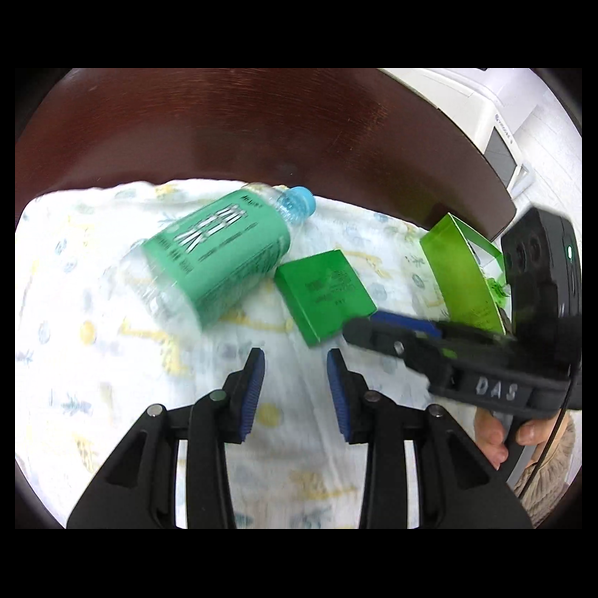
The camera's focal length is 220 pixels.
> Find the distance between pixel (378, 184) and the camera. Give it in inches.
approx. 7.6in
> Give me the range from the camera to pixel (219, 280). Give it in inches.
approx. 3.8in
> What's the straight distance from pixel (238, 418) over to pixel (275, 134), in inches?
approx. 7.2in
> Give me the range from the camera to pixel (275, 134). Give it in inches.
approx. 5.2in
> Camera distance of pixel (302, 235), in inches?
approx. 7.7in
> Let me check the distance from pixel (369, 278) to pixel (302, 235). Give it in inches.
approx. 3.0in
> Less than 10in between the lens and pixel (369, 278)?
yes
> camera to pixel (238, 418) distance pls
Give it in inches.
approx. 2.7in
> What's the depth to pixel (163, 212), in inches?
approx. 6.0in
